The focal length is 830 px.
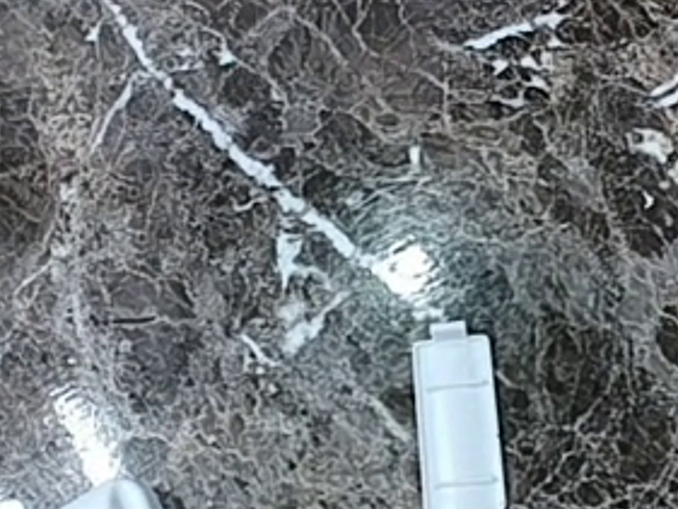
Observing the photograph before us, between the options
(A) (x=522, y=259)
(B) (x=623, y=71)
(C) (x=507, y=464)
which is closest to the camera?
(C) (x=507, y=464)

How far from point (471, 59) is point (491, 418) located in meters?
0.136

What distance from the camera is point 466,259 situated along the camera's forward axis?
26.5 cm

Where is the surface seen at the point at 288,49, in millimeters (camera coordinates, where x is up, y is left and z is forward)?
(81, 21, 321)

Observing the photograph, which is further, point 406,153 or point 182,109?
point 182,109

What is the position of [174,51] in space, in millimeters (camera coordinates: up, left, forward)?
(84, 69, 334)

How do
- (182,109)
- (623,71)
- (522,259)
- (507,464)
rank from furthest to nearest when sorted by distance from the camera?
(182,109) > (623,71) > (522,259) > (507,464)

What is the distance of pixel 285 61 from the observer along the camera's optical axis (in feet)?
1.044

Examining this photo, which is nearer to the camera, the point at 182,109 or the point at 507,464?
the point at 507,464

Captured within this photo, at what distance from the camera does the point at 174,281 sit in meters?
0.286

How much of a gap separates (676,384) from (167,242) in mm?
180

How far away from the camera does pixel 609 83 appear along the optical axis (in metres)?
0.283

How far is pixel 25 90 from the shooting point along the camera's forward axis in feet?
1.138

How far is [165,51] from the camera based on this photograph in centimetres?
33.6

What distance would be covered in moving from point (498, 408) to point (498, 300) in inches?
1.40

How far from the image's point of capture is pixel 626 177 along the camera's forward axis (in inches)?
10.44

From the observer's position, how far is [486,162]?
0.279m

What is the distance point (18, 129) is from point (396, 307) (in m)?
0.188

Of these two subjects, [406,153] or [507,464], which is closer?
[507,464]

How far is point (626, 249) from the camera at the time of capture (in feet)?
0.835

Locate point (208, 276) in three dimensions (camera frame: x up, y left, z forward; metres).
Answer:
(-0.007, 0.045, 0.284)
